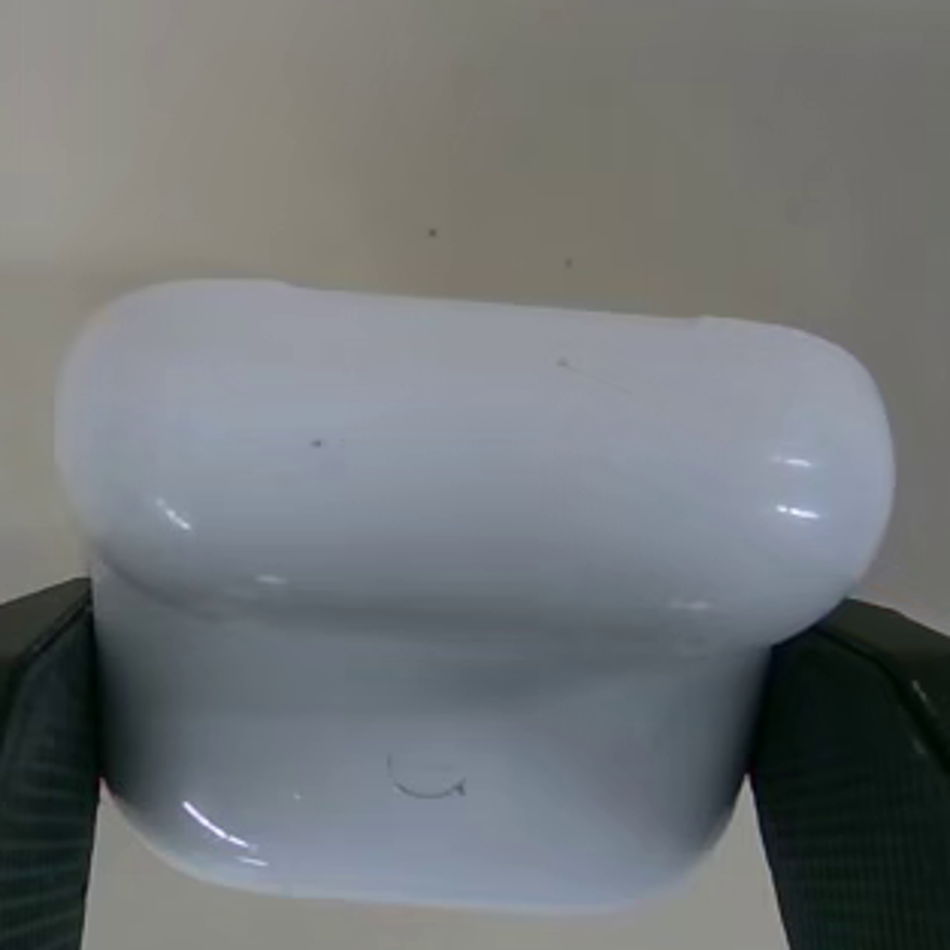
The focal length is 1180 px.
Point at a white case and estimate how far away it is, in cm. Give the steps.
Pixel: (467, 585)
Endpoints: (93, 574), (802, 631)
Size in the image = √((802 - 93)² + (631 - 574)²) = 711 px
True size ≈ 5.0 cm
Depth = focal length · true size / size in the image = 1180 · 5.0 / 711 = 8.3 cm
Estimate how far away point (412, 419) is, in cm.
7.4
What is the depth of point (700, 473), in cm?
7.3
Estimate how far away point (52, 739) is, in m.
0.081
